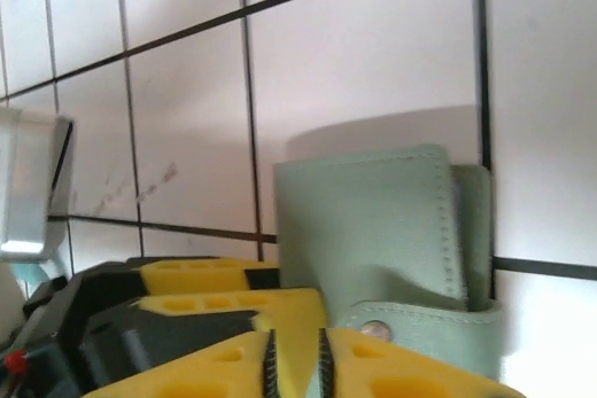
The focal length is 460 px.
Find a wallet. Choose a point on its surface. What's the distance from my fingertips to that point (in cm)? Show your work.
Where the fingertips would meet: pixel (299, 353), depth: about 9.3 cm
Wallet: pixel (385, 232), depth: about 14.3 cm
Forward = object depth - fingertip depth = 14.3 - 9.3 = 5.0 cm
Right of the fingertips: about 2.8 cm
Down from the fingertips: about -2.0 cm
Total distance = sqrt(forward^2 + right^2 + down^2) = sqrt(5.0^2 + 2.8^2 + (-2.0)^2) = 6.1 cm
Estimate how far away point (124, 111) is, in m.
0.270
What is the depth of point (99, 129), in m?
0.292
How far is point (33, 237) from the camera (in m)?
0.129
